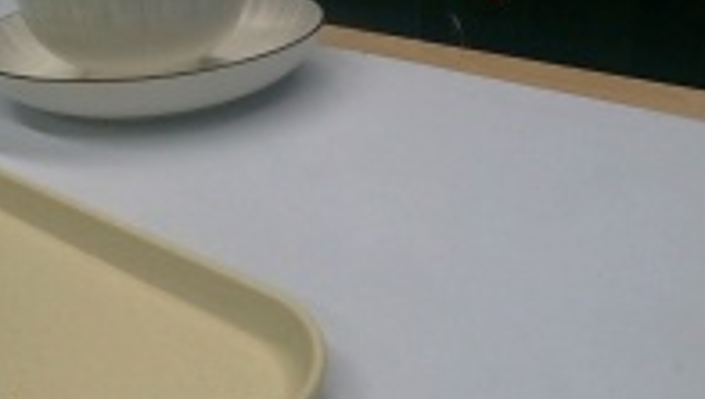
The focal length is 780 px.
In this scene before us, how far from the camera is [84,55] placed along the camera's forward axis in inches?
13.59

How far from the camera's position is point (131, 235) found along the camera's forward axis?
239mm

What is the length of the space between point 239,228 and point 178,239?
0.022 m

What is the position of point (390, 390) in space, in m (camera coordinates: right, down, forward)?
(0.009, 0.048, 0.199)

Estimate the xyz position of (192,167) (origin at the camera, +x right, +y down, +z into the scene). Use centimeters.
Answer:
(-6.6, -1.3, 31.6)

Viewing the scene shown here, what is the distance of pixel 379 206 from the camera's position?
0.935 feet

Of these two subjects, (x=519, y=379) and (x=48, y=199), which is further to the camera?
(x=48, y=199)

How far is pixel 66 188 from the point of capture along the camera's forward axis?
29.9 cm

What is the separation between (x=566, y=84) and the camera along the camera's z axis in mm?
455

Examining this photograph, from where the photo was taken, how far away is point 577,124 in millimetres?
355

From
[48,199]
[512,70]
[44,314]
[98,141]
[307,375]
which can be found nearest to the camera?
[307,375]

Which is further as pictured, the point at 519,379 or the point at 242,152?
the point at 242,152

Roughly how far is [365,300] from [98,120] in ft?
0.614

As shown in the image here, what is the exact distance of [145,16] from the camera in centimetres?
33.1

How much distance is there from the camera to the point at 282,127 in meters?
0.350

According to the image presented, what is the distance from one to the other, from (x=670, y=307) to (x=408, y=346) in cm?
7.9

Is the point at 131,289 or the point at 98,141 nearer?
the point at 131,289

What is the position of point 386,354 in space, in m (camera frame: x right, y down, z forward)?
(0.009, 0.042, 0.212)

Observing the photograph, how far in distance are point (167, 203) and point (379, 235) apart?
0.268 ft

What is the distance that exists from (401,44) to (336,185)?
0.859 feet

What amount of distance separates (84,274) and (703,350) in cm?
17.9

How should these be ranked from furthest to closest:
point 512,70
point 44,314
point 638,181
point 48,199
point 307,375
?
point 512,70 > point 638,181 > point 48,199 > point 44,314 > point 307,375

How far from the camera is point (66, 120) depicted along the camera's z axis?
1.180 feet
